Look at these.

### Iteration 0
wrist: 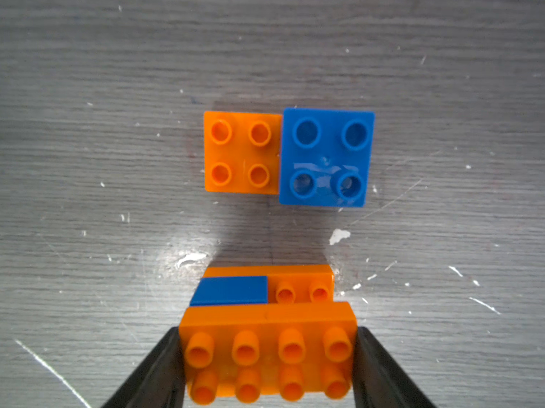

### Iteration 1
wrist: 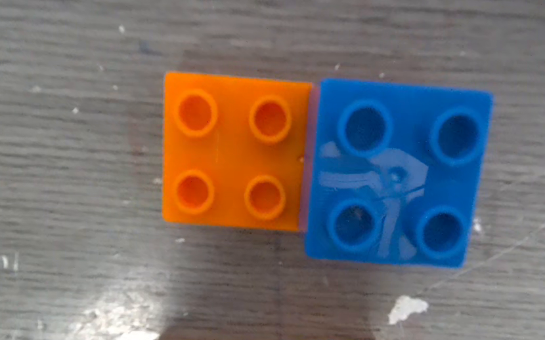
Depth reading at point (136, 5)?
4.1 in.
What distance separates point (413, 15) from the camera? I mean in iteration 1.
4.1 in.
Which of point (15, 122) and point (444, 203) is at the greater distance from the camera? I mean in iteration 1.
Point (15, 122).
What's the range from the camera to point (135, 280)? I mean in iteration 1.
4.4 in.
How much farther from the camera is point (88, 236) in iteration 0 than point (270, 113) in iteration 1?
1.0 in.
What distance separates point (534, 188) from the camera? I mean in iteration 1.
4.3 in.
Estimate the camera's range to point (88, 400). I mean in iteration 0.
5.6 in.
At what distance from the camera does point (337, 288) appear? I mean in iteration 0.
4.9 in.
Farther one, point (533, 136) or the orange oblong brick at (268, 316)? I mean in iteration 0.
Point (533, 136).
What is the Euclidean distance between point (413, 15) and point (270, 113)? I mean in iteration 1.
1.6 in.
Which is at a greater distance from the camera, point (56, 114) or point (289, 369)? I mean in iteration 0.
Point (56, 114).
